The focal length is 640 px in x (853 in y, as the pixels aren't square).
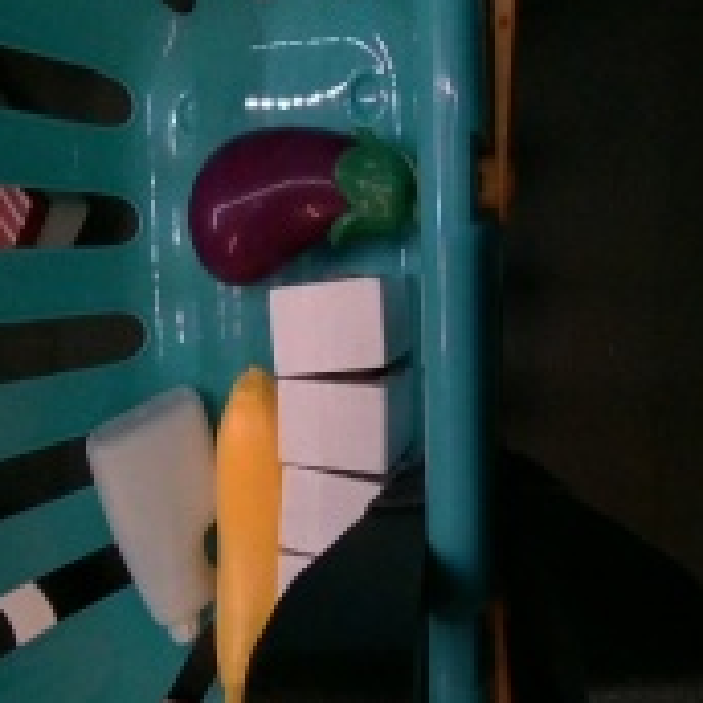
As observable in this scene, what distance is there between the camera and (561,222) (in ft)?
0.685

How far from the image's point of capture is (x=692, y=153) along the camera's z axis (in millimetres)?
193

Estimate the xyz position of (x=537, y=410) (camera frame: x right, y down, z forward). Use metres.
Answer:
(0.065, 0.015, 0.218)

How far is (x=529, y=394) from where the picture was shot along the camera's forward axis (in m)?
0.218

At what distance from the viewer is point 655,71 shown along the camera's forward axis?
19.4 cm

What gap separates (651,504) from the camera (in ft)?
0.679

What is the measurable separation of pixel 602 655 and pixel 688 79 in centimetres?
16.8

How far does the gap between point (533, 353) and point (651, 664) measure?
153 millimetres

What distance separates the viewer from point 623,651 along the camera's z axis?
0.069 m

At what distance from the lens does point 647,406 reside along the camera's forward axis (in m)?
0.205

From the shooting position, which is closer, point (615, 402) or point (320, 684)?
point (320, 684)

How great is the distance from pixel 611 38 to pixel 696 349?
79mm

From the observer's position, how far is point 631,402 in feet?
0.678

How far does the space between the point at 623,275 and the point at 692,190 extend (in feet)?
0.093

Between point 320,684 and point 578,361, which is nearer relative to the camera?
point 320,684

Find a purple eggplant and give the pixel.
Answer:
[279, 198]

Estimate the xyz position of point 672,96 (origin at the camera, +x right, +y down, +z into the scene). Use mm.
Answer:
(99, -59, 193)
